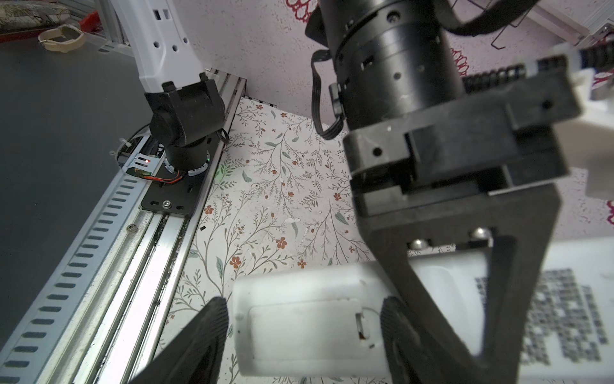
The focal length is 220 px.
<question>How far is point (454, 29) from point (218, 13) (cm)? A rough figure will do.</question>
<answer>56 centimetres</answer>
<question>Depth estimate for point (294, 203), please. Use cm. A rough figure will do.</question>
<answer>41 centimetres</answer>
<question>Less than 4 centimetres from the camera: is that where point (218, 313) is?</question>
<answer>no</answer>
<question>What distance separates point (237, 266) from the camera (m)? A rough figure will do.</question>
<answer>0.31 metres</answer>
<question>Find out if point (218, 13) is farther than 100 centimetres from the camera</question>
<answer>no</answer>
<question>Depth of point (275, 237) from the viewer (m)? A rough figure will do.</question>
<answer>0.36 metres</answer>
